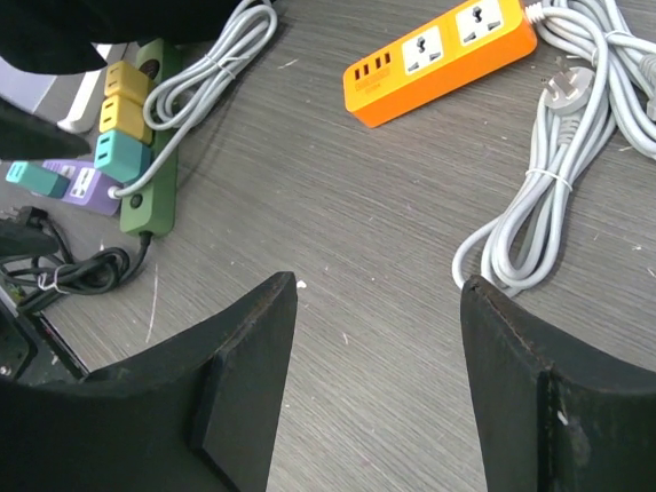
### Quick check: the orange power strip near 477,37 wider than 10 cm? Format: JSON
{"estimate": false}

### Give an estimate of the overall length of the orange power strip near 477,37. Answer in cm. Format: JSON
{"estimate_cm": 15.5}

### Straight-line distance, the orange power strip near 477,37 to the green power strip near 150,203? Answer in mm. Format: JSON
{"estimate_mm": 350}

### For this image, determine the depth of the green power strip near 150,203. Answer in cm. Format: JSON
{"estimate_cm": 49.3}

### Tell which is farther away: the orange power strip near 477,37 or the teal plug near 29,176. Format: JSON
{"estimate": "teal plug"}

